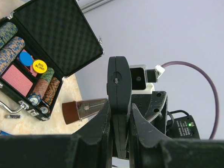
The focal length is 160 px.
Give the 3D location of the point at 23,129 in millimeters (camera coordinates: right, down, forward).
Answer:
(-269, 138, 506)

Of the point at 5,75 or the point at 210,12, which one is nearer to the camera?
the point at 5,75

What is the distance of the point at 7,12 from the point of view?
0.583m

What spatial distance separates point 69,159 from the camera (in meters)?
0.034

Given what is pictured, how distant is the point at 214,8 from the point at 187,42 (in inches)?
7.32

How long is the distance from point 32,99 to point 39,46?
0.683ft

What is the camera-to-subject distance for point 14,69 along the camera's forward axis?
51.3cm

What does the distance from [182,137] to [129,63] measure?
2.004 feet

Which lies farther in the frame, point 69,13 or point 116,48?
point 116,48

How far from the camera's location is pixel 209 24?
728 mm

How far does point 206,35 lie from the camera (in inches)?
28.91

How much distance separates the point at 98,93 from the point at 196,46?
551mm

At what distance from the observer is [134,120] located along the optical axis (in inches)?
3.95

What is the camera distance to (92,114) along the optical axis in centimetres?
68.7

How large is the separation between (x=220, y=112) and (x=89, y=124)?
0.830 meters

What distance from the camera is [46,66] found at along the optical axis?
63.8cm

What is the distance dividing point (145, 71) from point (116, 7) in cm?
69.0

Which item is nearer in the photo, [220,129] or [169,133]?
[169,133]

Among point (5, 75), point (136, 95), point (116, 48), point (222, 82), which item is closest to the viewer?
point (136, 95)

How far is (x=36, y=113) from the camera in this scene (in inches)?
20.57

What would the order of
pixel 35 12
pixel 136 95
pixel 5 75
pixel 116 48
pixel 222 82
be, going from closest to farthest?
pixel 136 95
pixel 5 75
pixel 35 12
pixel 222 82
pixel 116 48

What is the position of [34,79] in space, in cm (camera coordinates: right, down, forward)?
(-26.8, -1.6, 57.7)

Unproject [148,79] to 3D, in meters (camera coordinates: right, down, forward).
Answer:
(0.065, -0.008, 0.286)
